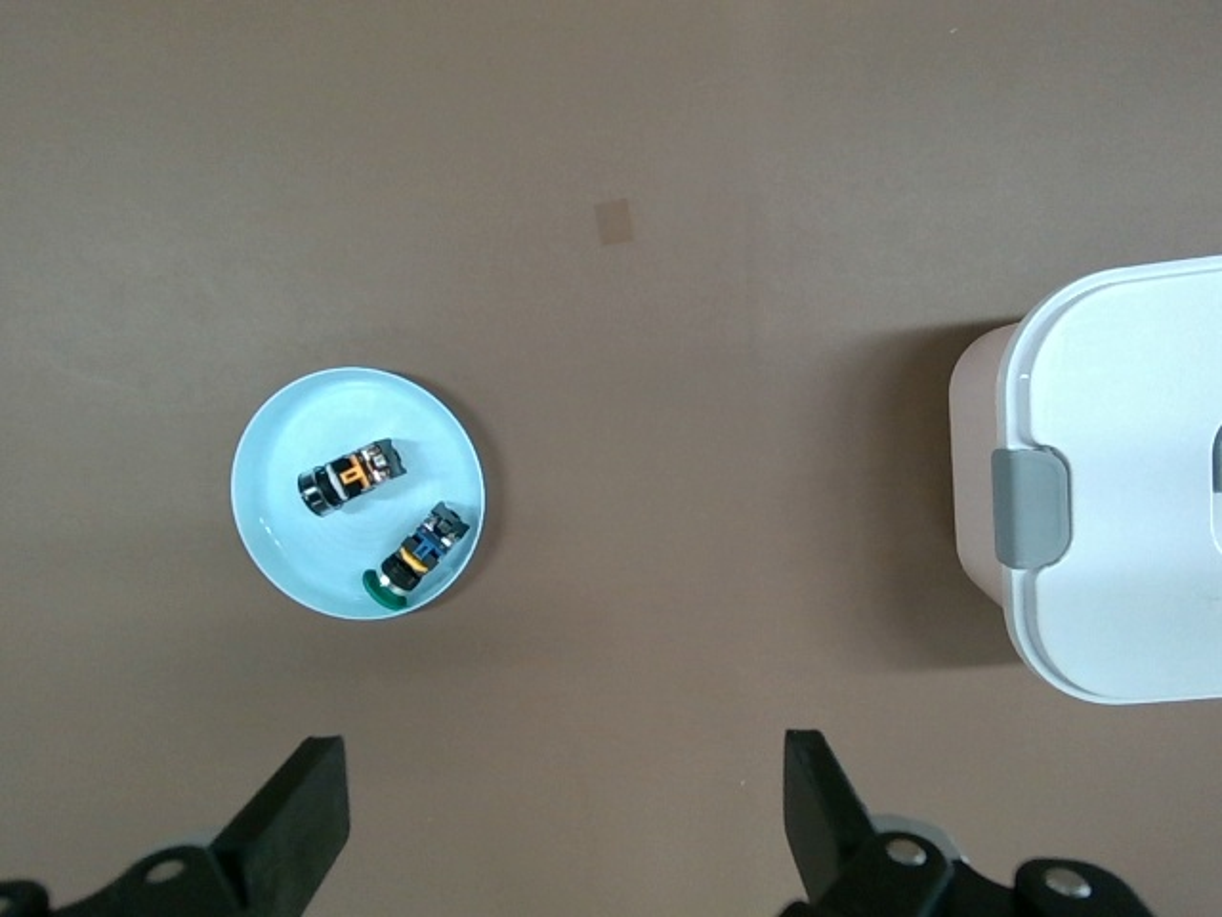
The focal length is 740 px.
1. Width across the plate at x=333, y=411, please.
18.5 cm
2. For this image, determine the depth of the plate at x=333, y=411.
54.6 cm
